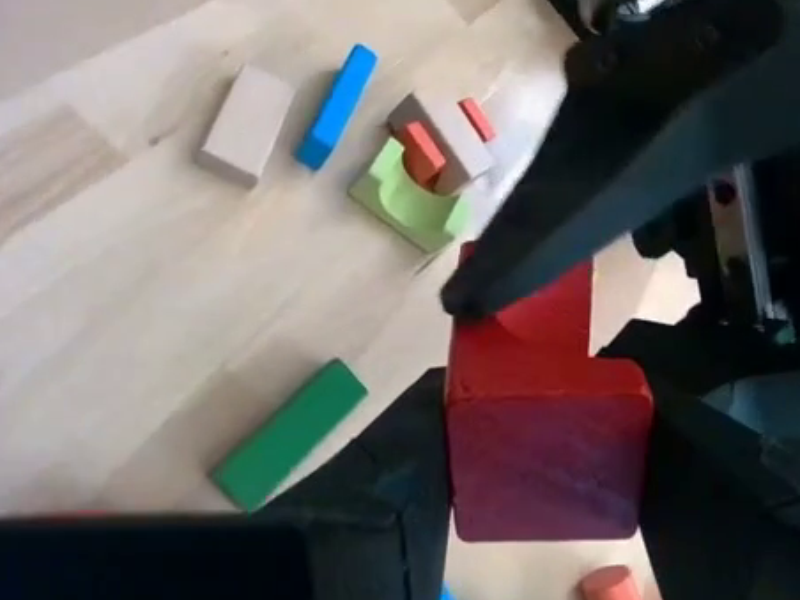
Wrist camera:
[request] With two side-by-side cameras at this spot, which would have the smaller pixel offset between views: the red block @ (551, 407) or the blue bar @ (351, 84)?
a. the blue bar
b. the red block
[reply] a
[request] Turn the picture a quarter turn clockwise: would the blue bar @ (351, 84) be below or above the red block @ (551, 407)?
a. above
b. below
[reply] a
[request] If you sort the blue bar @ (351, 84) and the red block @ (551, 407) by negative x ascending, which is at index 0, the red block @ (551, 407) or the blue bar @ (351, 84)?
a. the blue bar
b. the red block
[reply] b
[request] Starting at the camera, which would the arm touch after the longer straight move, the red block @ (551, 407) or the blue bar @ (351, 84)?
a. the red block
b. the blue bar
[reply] b
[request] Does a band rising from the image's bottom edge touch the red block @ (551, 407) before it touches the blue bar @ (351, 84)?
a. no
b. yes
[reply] b
